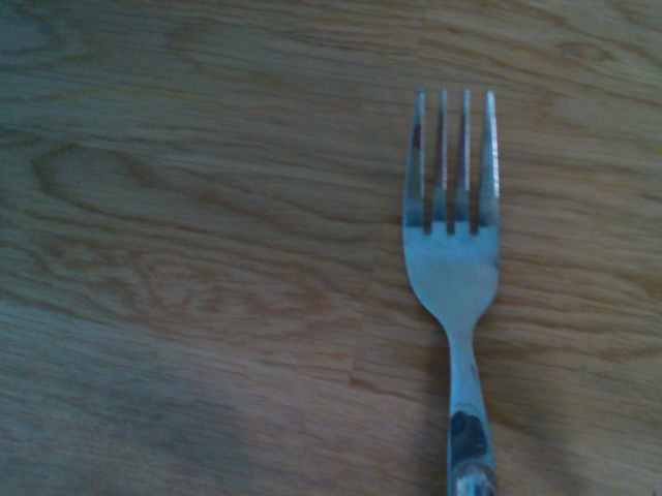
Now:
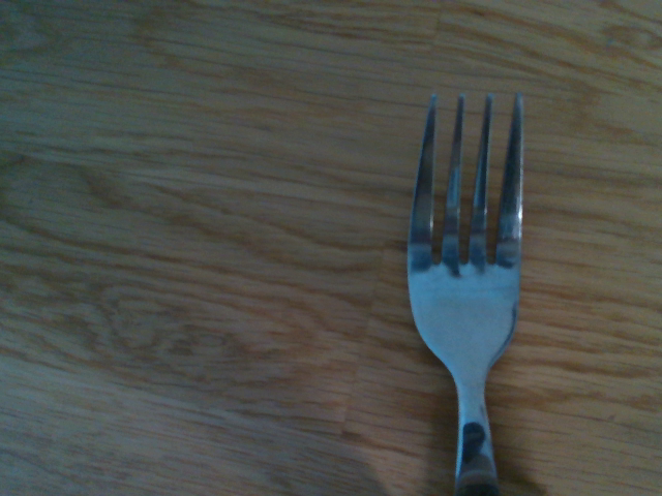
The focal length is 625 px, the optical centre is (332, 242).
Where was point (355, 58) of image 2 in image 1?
[357, 66]
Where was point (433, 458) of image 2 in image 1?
[428, 398]
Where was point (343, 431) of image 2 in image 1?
[350, 376]
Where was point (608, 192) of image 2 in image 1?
[570, 177]
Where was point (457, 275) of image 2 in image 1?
[446, 243]
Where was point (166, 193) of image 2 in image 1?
[195, 176]
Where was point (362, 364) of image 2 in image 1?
[366, 319]
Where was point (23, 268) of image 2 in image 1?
[70, 238]
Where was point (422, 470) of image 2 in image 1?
[418, 408]
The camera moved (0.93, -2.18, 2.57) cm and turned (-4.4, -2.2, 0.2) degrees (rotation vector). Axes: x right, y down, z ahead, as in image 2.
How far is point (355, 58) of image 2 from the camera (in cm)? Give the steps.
Match in image 1: (357, 66)
Lens distortion: small
Without the rotation = (357, 66) rotated by (4.4, 2.2, -0.2) degrees = (381, 12)
Shift in y = 12 - 58 = -46 px
Pixels from centre = 12 - 242 = -230 px
Depth = (focal length * move down - pixels from centre * move ahead) / shift = (625 * (-2.18) - (-230) * 2.57) / (-46) = (-1362.5 - (-591.1)) / (-46) = -771.4 / (-46) = 16.8 cm
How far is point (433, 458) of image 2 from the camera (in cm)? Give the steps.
Match in image 1: (428, 398)
Lens distortion: small
Without the rotation = (428, 398) rotated by (4.4, 2.2, -0.2) degrees = (451, 348)
Shift in y = 348 - 458 = -110 px
Pixels from centre = 348 - 242 = 106 px
Depth = (focal length * move down - pixels from centre * move ahead) / shift = (625 * (-2.18) - 106 * 2.57) / (-110) = (-1362.5 - 272.42) / (-110) = -1634.92 / (-110) = 14.9 cm
